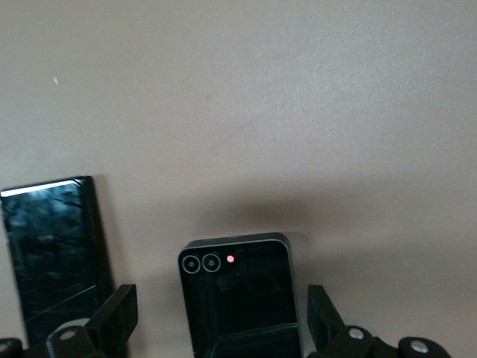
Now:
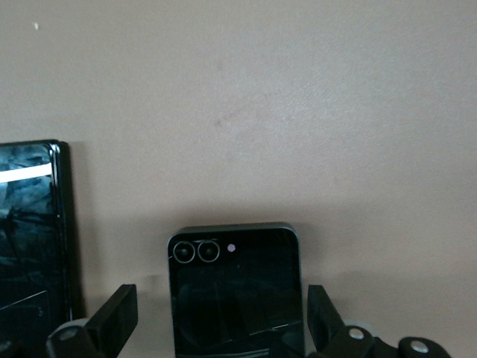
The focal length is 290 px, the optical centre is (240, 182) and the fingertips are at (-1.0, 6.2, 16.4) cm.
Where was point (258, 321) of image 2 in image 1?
[260, 323]
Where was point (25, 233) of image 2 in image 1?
[67, 253]
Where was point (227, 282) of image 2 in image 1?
[229, 287]
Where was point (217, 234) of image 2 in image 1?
[217, 248]
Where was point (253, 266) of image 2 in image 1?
[250, 274]
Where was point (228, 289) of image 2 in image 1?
[230, 293]
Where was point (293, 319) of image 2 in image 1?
[288, 322]
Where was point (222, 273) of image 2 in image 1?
[224, 280]
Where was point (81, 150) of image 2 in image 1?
[103, 181]
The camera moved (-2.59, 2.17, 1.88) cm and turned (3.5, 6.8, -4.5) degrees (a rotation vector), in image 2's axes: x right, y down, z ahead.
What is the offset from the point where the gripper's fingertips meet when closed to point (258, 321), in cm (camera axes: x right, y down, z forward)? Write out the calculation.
Match in image 1: (260, 323)
Lens distortion: small
Without the rotation = (260, 323) rotated by (-3.5, -6.8, 4.5) degrees = (213, 346)
Shift in x = 213 - 258 = -45 px
Pixels from centre = 213 - 240 = -27 px
Depth = (focal length * move right - pixels from centre * move ahead) / shift = (290 * (-2.59) - (-27) * 1.88) / (-45) = (-751.1 - (-50.76)) / (-45) = -700.34 / (-45) = 15.6 cm
Right of the camera = (x - centre x) * depth / focal length = (258 - 240) * 15.6 / 290 = 1.0 cm
Down from the camera = (y - centre y) * depth / focal length = (321 - 182) * 15.6 / 290 = 7.5 cm
From the fingertips = (right, down, depth) - fingertips = (1.0, 7.5, 15.6) - (-1.0, 6.2, 16.4) = (2.0, 1.3, -0.8) cm
Would closing now pinch that exact spot? maybe
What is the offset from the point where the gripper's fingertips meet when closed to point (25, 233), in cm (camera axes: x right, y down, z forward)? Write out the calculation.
Match in image 1: (67, 253)
Lens distortion: small
Without the rotation = (67, 253) rotated by (-3.5, -6.8, 4.5) degrees = (7, 262)
Shift in y = 262 - 233 = 29 px
Pixels from centre = 262 - 182 = 80 px
Depth = (focal length * move down - pixels from centre * move ahead) / shift = (290 * 2.17 - 80 * 1.88) / 29 = (629.3 - 150.4) / 29 = 478.9 / 29 = 16.5 cm
Right of the camera: about -12.4 cm
Down from the camera: about 2.9 cm
From the fingertips = (right, down, depth) - fingertips = (-12.4, 2.9, 16.5) - (-1.0, 6.2, 16.4) = (-11.4, -3.3, 0.1) cm
Would closing now pinch that exact spot? no
